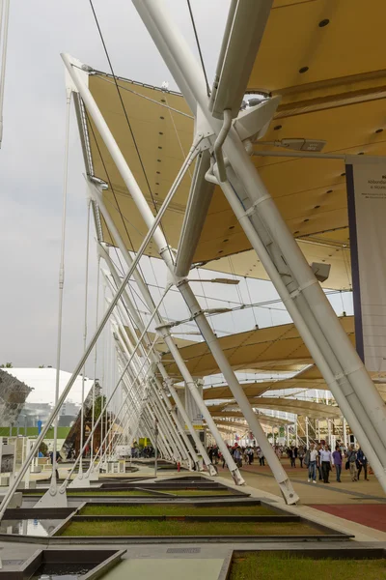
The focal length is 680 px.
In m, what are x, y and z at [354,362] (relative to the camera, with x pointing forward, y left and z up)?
(8.95, -2.12, -0.94)

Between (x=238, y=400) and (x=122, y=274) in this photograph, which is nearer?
(x=238, y=400)

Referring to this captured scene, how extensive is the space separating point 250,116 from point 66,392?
4782 millimetres

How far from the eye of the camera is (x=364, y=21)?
342 inches

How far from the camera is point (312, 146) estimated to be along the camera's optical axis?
10945mm

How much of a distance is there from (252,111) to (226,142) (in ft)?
1.95

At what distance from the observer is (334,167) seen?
48.0 ft

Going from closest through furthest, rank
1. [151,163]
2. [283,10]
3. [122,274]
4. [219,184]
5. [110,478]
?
[283,10]
[219,184]
[151,163]
[110,478]
[122,274]

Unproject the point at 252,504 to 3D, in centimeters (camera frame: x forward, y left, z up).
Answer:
(1670, -145, -522)

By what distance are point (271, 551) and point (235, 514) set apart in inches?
203

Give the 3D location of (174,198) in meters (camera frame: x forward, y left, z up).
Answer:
(25.48, 0.70, 3.40)

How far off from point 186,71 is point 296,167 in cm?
451

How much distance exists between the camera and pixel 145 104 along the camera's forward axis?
66.5 ft

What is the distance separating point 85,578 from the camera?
7.20 m

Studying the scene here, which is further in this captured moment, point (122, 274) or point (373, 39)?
point (122, 274)

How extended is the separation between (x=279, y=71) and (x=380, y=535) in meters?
7.60

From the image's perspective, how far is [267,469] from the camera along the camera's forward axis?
4506 cm

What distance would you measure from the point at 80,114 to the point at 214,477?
53.7 ft

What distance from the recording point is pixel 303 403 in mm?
69250

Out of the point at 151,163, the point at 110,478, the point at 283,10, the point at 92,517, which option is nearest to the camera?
the point at 283,10

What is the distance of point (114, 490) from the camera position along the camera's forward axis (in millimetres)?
22438

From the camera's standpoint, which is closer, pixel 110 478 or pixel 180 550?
pixel 180 550

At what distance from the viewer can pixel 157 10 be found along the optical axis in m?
11.1
